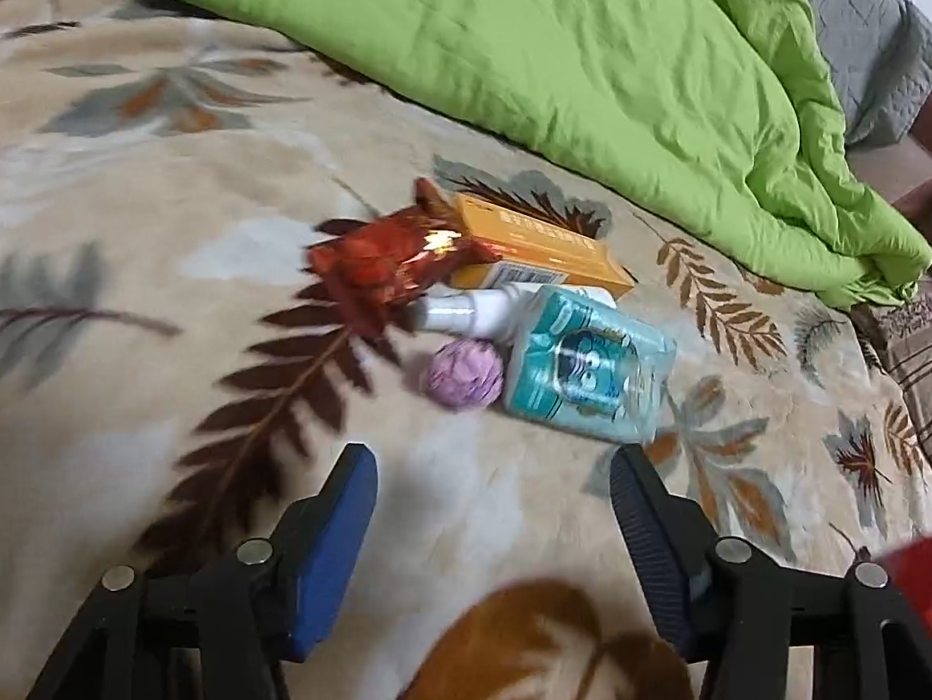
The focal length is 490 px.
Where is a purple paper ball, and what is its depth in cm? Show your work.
Location: (463, 374)
Opposite edges: (423, 375), (503, 375)
Span in pixels = 503 − 423 = 80 px
Actual span ≈ 3.2 cm
Depth = focal length × actual span / span in pixels = 490 × 3.2 / 80 = 19.6 cm
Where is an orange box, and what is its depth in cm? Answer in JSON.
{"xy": [537, 254], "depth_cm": 24.5}
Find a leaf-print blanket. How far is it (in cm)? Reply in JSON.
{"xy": [96, 354], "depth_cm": 12.1}
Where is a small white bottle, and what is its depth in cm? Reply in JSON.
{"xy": [469, 310], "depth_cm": 21.1}
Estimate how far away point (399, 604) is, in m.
0.130
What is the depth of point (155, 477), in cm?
11.3
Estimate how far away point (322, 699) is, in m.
0.098
